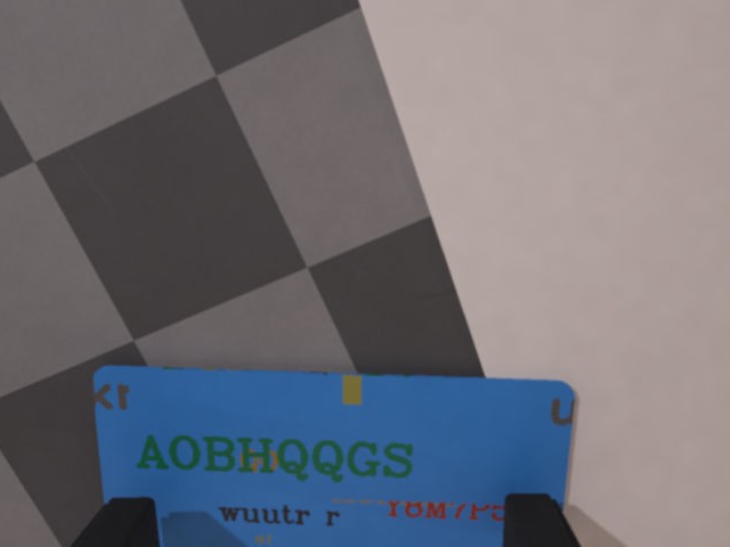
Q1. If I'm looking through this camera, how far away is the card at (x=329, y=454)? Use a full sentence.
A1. The card at (x=329, y=454) appears at a camera distance of 11.4 cm.

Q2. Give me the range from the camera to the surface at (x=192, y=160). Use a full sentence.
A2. The surface at (x=192, y=160) has a depth from the camera of 10.5 cm.

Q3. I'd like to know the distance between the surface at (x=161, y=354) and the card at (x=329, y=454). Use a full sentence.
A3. The card at (x=329, y=454) lies at a distance from the surface at (x=161, y=354) of about 3.5 cm.

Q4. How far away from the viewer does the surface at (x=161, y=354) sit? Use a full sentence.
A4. From the lens, the surface at (x=161, y=354) is about 11.4 cm away.

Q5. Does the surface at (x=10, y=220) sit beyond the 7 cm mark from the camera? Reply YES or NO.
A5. YES.

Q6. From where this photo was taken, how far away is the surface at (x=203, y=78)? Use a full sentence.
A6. The camera is separated from the surface at (x=203, y=78) by 10.1 cm.

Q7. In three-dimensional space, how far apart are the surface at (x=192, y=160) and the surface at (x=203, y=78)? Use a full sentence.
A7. In the real scene, the surface at (x=192, y=160) and the surface at (x=203, y=78) are separated by 1.3 cm, point to point.

